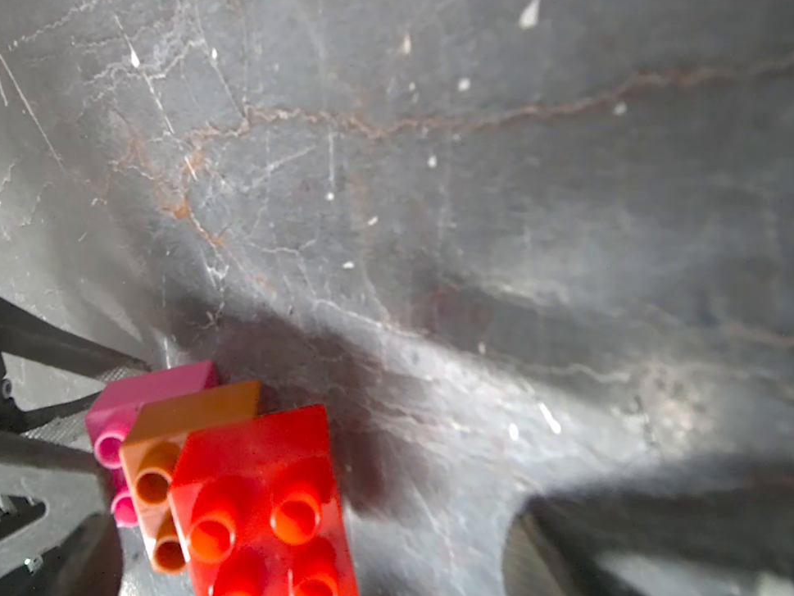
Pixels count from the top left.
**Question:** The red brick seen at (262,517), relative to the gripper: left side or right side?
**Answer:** left

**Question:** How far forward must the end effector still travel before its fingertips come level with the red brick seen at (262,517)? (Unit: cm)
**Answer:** around 1.1 cm

